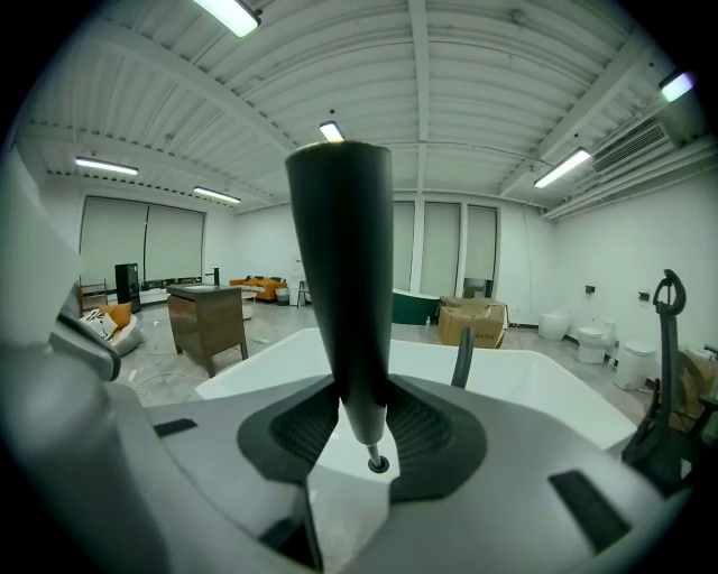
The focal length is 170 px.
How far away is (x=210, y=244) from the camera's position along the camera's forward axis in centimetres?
405.2

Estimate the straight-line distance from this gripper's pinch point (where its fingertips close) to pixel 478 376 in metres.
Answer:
0.930

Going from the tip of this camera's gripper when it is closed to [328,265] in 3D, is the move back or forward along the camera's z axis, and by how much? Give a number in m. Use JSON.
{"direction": "back", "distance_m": 0.044}

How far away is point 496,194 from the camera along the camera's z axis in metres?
2.725

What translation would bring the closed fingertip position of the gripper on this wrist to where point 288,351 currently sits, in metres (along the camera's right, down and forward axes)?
(-0.357, 0.254, 0.679)

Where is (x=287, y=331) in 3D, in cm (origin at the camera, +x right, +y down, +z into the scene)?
(-114.6, 63.6, 247.5)

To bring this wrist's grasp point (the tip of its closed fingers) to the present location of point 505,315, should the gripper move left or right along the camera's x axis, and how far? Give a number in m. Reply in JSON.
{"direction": "right", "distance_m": 1.918}

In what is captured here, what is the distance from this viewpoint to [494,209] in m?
3.051

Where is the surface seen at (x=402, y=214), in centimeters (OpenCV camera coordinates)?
(92.7, -173.6, 364.6)

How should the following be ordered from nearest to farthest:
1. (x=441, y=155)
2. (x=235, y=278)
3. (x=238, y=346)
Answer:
1. (x=238, y=346)
2. (x=441, y=155)
3. (x=235, y=278)

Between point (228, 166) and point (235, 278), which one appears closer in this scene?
point (228, 166)

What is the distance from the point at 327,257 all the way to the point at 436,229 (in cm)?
402.4

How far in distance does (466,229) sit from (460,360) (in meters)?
3.889

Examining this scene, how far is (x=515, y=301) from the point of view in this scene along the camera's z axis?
2.982 metres

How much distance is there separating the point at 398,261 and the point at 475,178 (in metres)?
2.405

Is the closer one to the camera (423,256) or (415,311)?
(415,311)

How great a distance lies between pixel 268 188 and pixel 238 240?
88.45 inches

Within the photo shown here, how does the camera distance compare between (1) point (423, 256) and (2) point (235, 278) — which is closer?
(1) point (423, 256)

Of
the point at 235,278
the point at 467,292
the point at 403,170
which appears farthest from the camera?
the point at 235,278

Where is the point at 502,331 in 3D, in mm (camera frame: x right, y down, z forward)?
(1869, 546, 1853)

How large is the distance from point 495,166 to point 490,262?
1988mm

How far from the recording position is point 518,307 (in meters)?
2.959

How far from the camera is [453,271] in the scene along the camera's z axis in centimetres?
345.1

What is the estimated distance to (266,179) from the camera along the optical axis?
316.3 cm

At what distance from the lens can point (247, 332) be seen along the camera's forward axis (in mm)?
2231

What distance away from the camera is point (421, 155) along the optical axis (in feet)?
6.925

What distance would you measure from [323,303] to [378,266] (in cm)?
2.7
